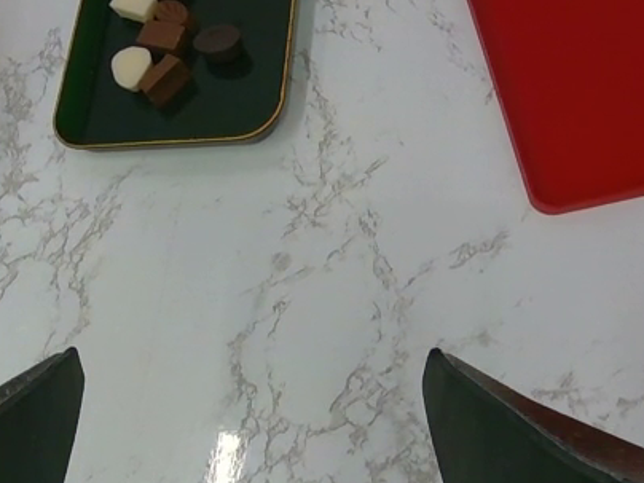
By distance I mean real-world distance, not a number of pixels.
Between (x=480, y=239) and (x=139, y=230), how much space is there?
0.23 m

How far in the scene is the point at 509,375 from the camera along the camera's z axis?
1.177 feet

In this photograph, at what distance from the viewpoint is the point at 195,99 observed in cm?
46.5

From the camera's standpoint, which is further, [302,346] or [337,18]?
[337,18]

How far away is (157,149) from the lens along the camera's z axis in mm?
461

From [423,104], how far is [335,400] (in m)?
0.20

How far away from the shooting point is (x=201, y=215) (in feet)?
1.42

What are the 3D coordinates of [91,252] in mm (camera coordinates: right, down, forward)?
(-168, 8, 439)

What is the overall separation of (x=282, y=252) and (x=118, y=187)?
0.14m

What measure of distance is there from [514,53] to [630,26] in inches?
2.76

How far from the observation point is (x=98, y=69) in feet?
1.63

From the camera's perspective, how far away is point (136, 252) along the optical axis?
0.43 metres

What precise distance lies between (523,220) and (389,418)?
14.4 centimetres

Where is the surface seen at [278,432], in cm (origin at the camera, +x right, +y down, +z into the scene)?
(-2.7, 11.6, 36.9)

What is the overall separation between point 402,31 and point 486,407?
388 mm

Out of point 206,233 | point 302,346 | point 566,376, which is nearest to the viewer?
point 566,376

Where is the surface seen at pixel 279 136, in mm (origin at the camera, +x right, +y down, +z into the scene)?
(-31, -74, 444)

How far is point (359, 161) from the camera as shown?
42.5 cm

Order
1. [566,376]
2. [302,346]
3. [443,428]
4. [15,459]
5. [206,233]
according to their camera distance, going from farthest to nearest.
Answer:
[206,233], [302,346], [566,376], [443,428], [15,459]

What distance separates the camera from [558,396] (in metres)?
0.35

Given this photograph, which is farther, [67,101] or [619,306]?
[67,101]

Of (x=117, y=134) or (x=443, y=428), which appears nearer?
(x=443, y=428)

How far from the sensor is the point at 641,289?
364 millimetres
